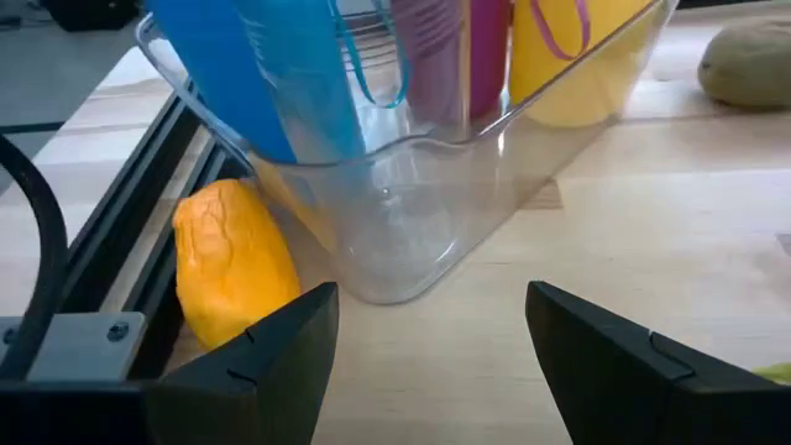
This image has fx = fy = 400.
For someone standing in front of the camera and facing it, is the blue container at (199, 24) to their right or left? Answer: right
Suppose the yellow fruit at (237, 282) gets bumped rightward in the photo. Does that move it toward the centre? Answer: yes
